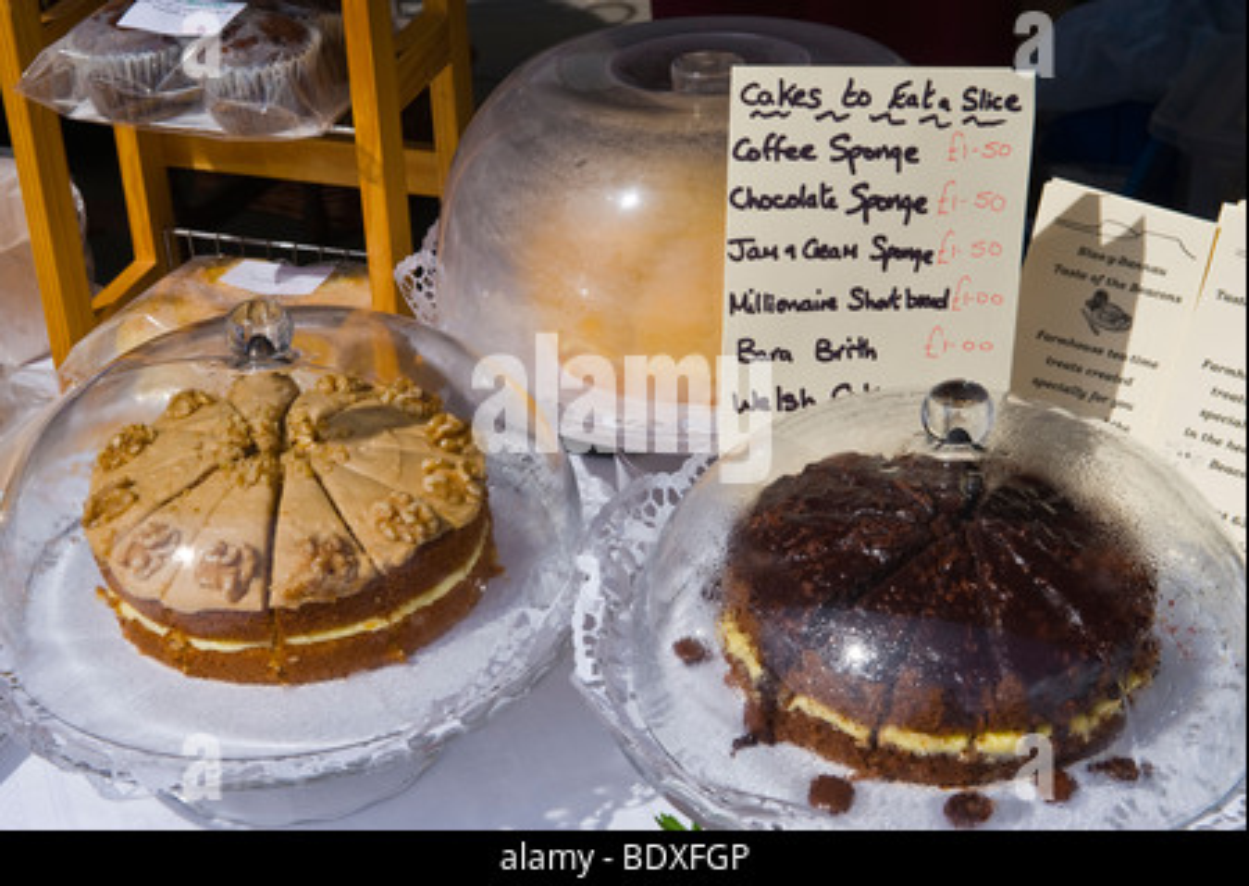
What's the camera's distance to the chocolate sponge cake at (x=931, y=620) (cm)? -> Close to 104.7 centimetres.
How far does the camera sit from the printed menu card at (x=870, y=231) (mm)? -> 1160 millimetres, roughly.
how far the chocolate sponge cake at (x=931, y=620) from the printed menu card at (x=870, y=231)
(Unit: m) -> The distance is about 0.229 metres.
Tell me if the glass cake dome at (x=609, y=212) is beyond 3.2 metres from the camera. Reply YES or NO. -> NO
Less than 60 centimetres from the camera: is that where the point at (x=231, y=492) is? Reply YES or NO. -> NO
